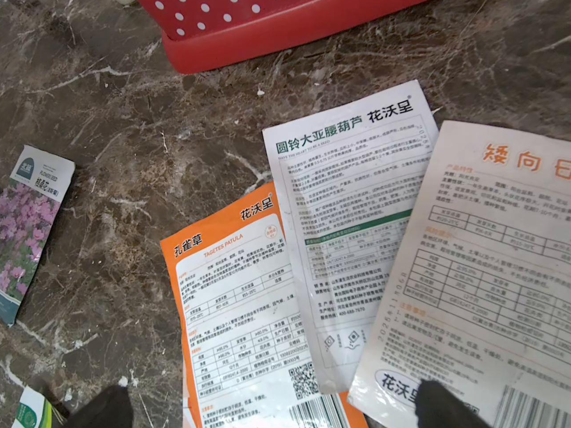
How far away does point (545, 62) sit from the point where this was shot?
approx. 19.3 cm
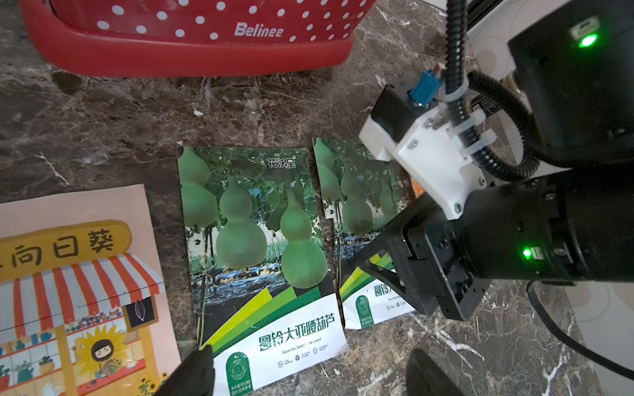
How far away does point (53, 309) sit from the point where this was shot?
approx. 14.7 cm
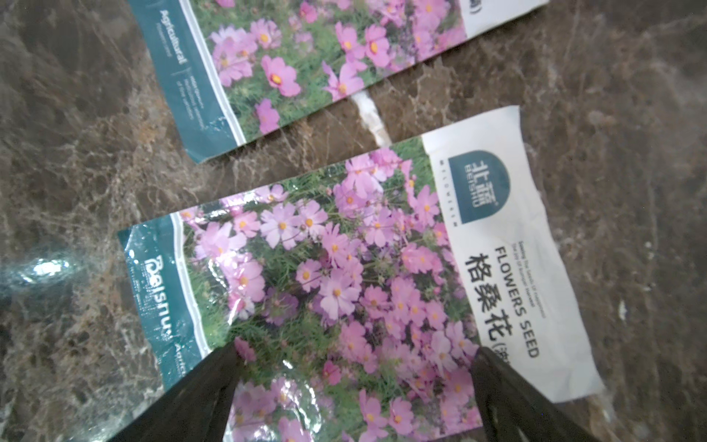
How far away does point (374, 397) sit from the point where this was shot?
approx. 9.8 cm
